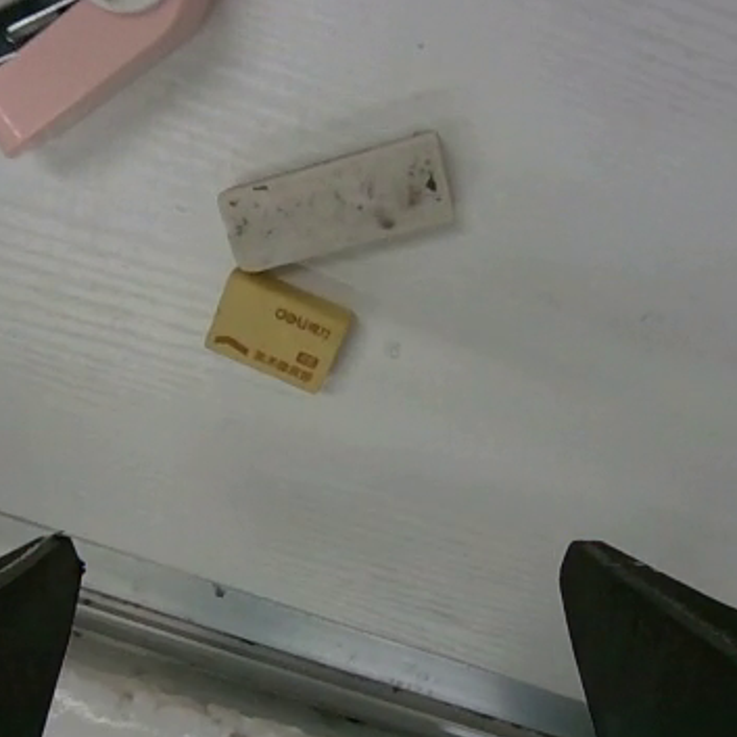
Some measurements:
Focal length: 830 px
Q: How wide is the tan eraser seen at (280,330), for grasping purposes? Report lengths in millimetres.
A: 23
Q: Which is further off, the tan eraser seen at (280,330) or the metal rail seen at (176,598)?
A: metal rail
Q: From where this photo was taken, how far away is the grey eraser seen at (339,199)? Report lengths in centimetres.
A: 19.1
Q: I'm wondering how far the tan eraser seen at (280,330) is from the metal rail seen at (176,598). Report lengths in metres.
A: 0.113
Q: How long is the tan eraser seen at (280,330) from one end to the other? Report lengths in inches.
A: 1.3
